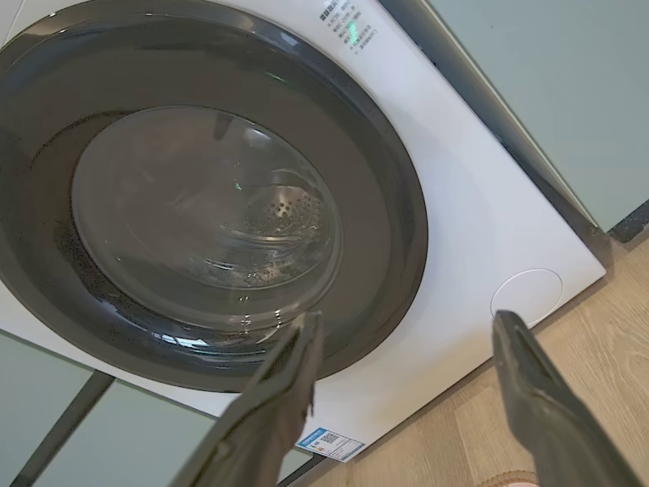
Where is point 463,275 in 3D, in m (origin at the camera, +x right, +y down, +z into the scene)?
(0.190, 0.044, 0.556)

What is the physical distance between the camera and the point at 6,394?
69.0 cm

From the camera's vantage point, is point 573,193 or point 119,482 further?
point 119,482

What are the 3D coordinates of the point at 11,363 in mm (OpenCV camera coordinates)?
(-438, 170, 652)

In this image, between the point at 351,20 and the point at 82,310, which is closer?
the point at 351,20

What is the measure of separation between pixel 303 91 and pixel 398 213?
0.531 feet

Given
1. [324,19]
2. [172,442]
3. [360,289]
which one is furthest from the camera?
[172,442]

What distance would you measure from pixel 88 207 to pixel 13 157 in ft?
0.279

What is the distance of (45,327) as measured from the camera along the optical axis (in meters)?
0.604

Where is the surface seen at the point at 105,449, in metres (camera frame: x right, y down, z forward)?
(-0.373, 0.354, 0.771)

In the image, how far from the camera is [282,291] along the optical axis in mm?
597

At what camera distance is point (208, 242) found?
0.563 m

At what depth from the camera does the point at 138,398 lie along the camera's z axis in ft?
2.295

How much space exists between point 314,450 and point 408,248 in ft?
1.632

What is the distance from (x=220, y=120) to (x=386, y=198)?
193 mm

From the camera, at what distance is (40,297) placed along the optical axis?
0.546 meters

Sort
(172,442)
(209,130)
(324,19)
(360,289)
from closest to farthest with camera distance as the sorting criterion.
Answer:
(324,19)
(209,130)
(360,289)
(172,442)

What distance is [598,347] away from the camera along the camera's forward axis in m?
0.532

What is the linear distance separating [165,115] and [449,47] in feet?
0.998

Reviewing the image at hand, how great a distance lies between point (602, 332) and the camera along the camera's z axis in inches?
21.21

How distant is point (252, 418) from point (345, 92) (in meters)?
0.369

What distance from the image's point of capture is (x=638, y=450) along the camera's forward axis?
0.423m
